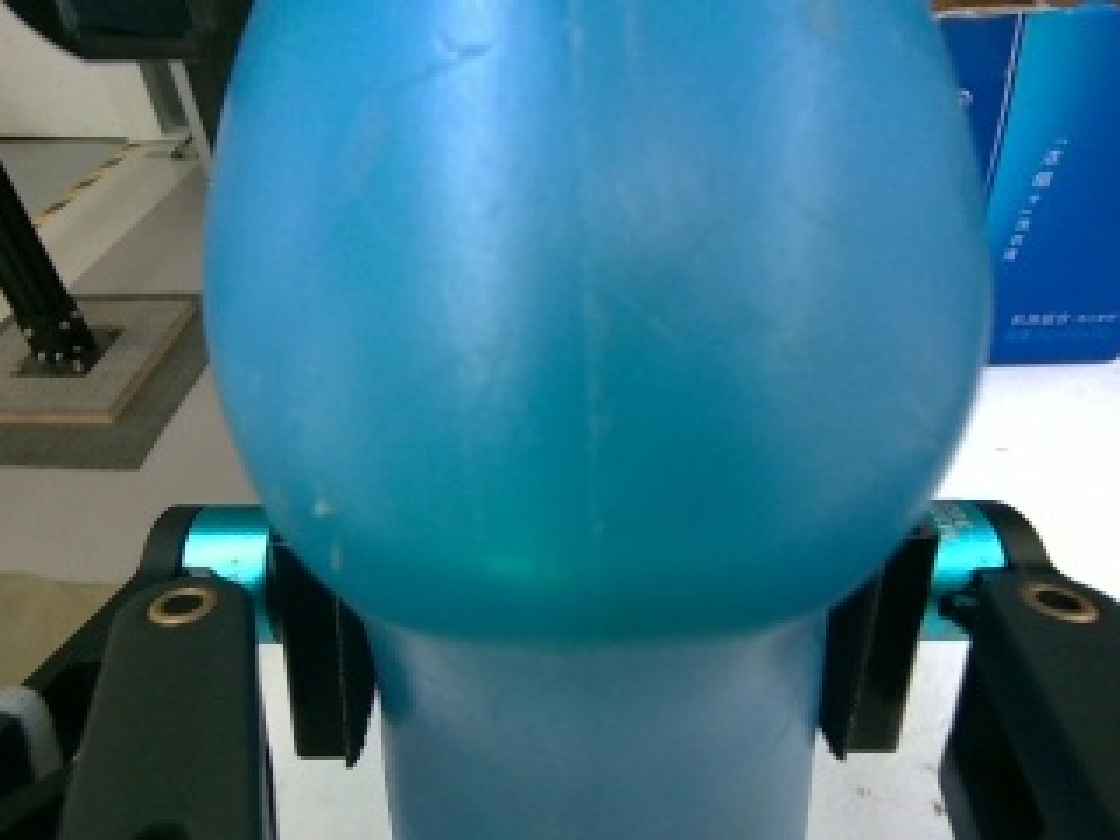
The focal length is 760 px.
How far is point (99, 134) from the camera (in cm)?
277.4
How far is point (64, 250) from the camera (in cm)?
209.7
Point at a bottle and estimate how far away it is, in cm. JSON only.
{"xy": [586, 351], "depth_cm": 4.7}
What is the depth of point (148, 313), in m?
1.751
